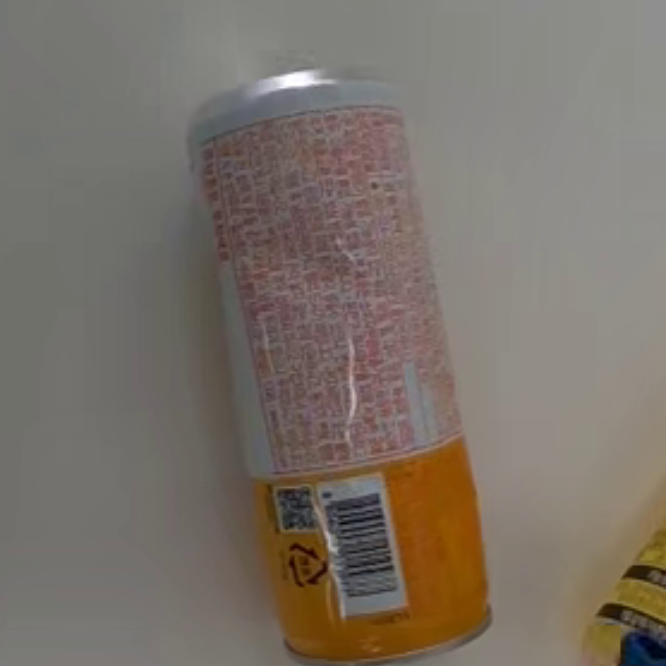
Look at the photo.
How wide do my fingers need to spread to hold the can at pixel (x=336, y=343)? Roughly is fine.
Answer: Approximately 5cm.
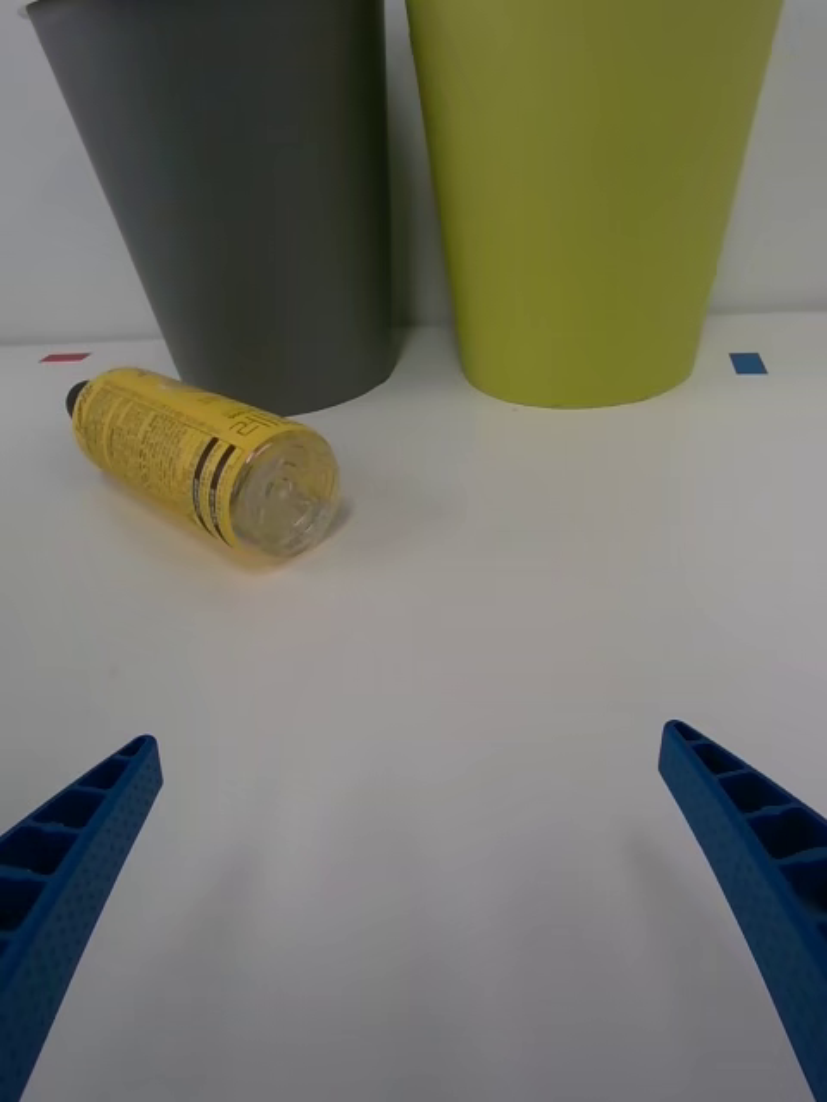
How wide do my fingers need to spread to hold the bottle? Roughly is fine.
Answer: Approximately 6cm.
